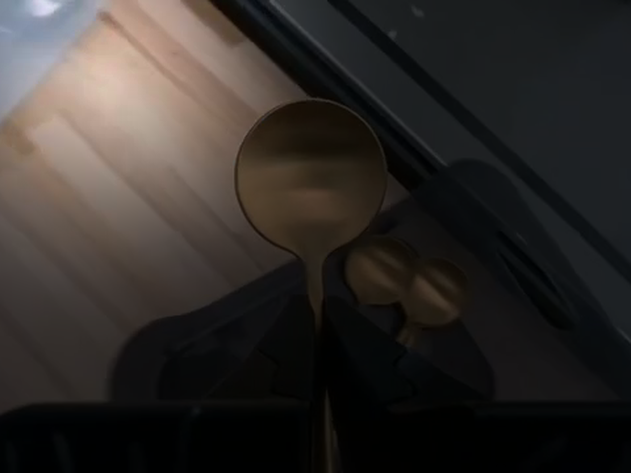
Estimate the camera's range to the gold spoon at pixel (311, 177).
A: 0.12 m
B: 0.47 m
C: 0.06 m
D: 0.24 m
A

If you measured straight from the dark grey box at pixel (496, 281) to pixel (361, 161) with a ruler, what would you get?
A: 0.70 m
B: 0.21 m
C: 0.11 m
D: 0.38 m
B

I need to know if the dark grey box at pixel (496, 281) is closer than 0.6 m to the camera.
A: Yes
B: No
A

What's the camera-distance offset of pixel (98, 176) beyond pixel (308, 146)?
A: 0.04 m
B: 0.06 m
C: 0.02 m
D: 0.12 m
D

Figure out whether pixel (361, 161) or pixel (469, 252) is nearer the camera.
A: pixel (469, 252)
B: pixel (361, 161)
B

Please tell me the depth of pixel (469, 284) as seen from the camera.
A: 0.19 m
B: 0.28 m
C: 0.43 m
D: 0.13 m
B

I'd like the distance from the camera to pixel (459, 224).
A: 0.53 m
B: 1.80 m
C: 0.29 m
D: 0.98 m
C

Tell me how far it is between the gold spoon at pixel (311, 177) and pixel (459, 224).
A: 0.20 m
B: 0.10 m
A

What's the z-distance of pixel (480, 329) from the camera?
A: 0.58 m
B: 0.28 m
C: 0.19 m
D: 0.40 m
B

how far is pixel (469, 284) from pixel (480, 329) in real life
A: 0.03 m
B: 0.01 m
A

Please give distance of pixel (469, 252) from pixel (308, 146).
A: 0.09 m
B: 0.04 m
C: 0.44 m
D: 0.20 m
D

